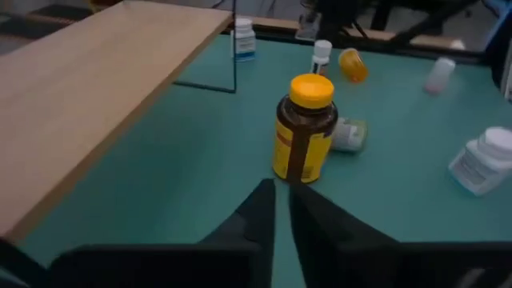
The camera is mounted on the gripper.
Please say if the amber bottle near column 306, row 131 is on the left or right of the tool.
Right

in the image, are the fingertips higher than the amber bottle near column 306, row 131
No

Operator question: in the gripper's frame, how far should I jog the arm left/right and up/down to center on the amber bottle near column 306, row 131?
Right 41 millimetres / down 25 millimetres

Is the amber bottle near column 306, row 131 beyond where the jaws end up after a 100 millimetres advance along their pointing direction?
Yes

